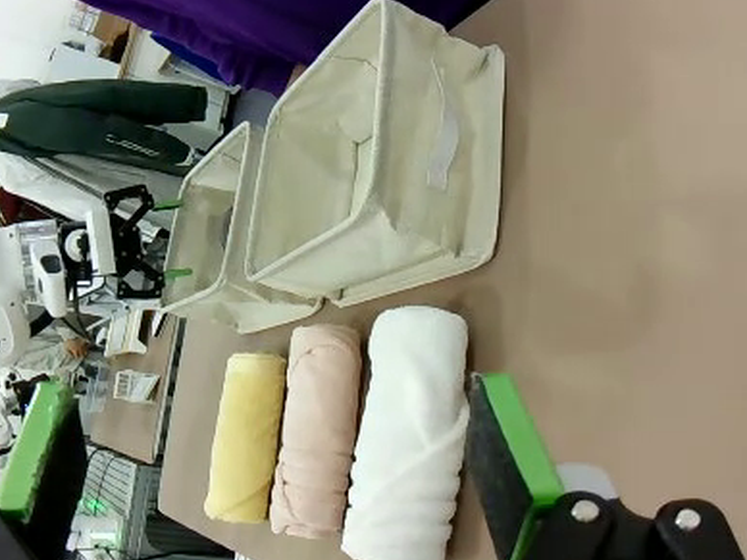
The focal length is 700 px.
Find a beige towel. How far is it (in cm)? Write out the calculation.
Position in the image: (322, 372)
Edge pixels: (304, 535), (331, 325)
Size in pixels = √((331 - 304)² + (535 - 325)²) = 212 px
Physical size ≈ 21.1 cm
Distance = focal length · physical size / size in pixels = 700 · 21.1 / 212 = 69.7 cm
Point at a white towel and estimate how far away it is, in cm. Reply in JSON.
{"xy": [412, 432], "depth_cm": 50.4}
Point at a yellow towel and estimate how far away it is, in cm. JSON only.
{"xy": [241, 458], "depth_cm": 80.3}
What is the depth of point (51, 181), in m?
2.16
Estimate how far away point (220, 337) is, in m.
1.14
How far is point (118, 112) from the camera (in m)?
2.07
